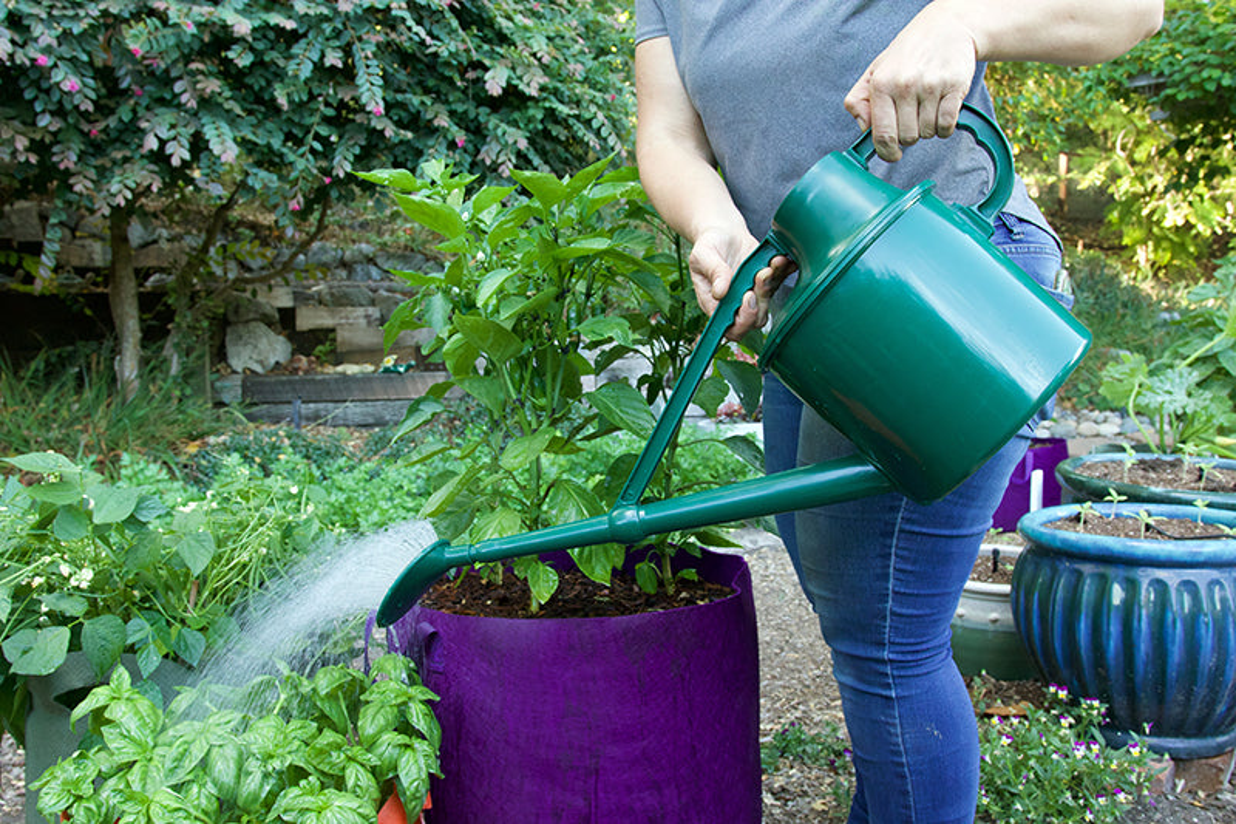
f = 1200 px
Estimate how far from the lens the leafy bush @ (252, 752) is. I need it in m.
1.125
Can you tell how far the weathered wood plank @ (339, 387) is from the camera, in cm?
415.7
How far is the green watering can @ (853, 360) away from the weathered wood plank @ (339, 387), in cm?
343.7
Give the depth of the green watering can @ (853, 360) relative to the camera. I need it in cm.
91.9
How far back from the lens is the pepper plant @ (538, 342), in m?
1.307
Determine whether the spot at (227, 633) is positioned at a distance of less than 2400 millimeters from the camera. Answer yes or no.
yes
